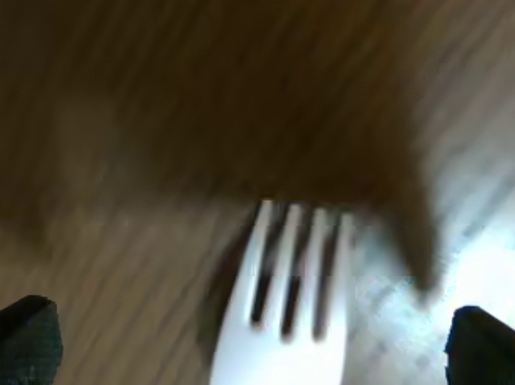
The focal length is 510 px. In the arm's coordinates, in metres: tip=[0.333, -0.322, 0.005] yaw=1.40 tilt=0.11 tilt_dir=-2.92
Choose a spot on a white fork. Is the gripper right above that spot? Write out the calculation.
White fork: pixel (277, 371)
Where the gripper would land: (250, 316)
Error right in the picture ≈ 0.006 m
Error up in the picture ≈ -0.013 m
Picture right, in the arm's axes = (cos(yaw), sin(yaw)) = (cos(1.40), sin(1.40)) = (0.170, 0.985)
Picture up, in the arm's axes = (-sin(yaw), cos(yaw)) = (-0.985, 0.170)
Move = error right × picture right + error up × picture up = 0.006 × (0.170, 0.985) + (-0.013) × (-0.985, 0.170) = (0.014, 0.004) m
New position = tip + move = (0.333, -0.322) + (0.014, 0.004) = (0.347, -0.318) m
Distance to move = √(0.014² + 0.004²) = 0.015 m
Lined up (within 0.02 m)? 0.015 < 0.02, so yes
